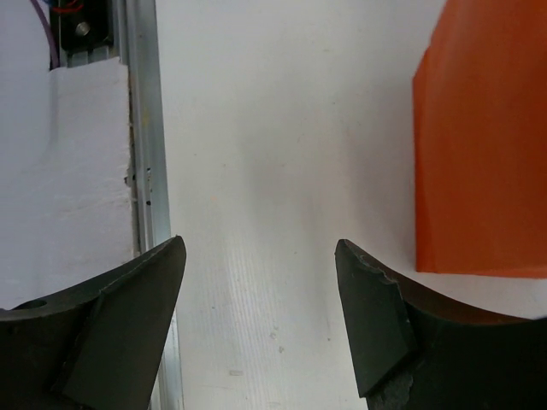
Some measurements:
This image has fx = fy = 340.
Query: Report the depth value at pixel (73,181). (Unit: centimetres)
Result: It's about 40.1 centimetres away.
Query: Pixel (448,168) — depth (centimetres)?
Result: That's 23.7 centimetres.
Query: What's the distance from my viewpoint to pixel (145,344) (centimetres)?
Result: I'd estimate 10.6 centimetres.
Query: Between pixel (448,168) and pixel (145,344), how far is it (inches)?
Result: About 8.8 inches apart.
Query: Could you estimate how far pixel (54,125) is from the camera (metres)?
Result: Pixel (54,125) sits about 0.423 metres away.
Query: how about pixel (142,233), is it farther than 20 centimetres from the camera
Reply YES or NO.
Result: YES
